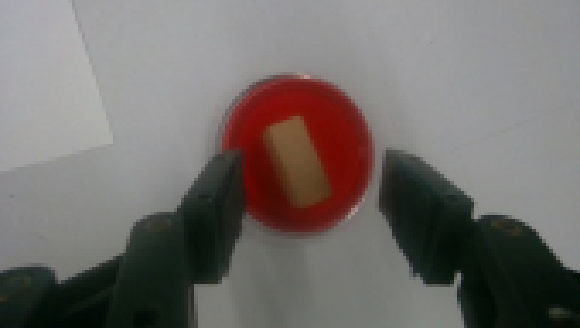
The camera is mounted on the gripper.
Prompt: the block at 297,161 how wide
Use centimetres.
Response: about 1.8 cm

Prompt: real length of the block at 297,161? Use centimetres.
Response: about 3.6 cm

